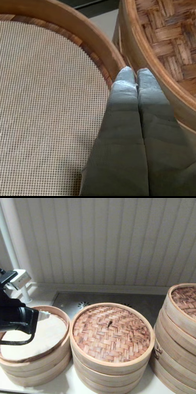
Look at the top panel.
**So how far away from us is the surface at (73, 155) in this picture? In m, please. Format: JSON**
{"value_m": 0.240}

**Measure how far the surface at (78, 139) and the surface at (90, 54) are from each other. In m, please. Format: JSON**
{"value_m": 0.093}

**Please tell me the depth of the surface at (122, 44) as seen from the camera. In m, please. Format: JSON**
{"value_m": 0.241}

**What's the depth of the surface at (158, 5) in this frame? In m, please. Format: JSON**
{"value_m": 0.228}

**Depth estimate for the surface at (78, 139), please. In m, please. Format: JSON**
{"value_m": 0.245}

**checking depth order, the surface at (90, 54) or the surface at (64, 176) nearer the camera? Format: JSON**
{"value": "surface at (64, 176)"}

